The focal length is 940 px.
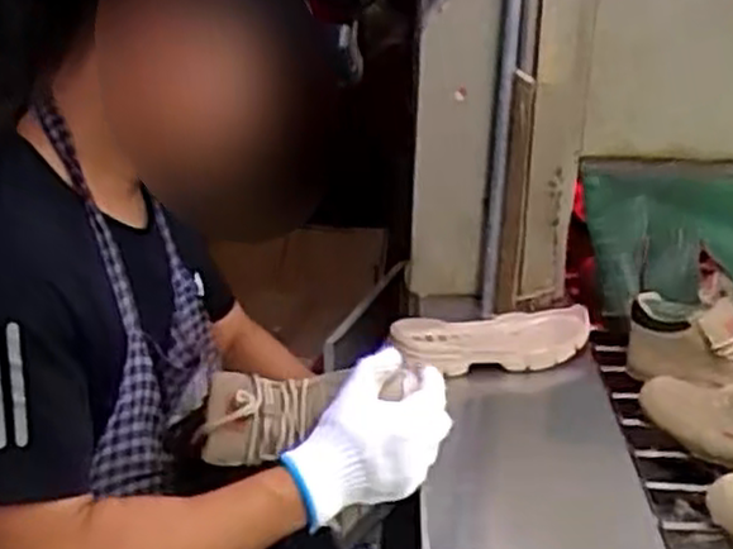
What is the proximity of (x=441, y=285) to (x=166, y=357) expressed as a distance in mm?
676

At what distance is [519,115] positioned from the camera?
1329 millimetres

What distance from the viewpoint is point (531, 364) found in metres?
1.286

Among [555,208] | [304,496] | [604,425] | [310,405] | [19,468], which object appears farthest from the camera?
[555,208]

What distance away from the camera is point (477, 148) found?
143.2 centimetres

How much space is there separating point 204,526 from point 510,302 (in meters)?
0.811

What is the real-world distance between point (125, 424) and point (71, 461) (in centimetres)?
14.9

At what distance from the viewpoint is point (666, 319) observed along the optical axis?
1.320 metres

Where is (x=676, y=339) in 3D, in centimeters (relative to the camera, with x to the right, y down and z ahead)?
(42.8, 9.0, 128.1)

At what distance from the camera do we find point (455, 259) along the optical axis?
59.87 inches

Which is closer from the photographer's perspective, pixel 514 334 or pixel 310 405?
pixel 310 405

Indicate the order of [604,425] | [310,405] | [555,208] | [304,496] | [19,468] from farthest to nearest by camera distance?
1. [555,208]
2. [604,425]
3. [310,405]
4. [304,496]
5. [19,468]

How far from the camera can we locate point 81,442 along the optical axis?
2.407 ft

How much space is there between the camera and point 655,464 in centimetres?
115.8

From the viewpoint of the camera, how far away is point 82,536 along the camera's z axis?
2.388ft

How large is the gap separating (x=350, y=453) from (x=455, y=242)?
750 mm

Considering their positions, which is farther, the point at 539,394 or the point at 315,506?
the point at 539,394

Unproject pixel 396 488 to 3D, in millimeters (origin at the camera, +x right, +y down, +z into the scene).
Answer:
(27, 191, 833)

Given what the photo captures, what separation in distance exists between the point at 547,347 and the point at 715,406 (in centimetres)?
24.8

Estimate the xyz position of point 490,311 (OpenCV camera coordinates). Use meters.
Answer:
(0.197, 0.059, 1.483)

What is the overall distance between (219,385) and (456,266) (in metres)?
0.689

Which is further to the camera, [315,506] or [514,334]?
[514,334]

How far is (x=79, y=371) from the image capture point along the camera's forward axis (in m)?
0.741
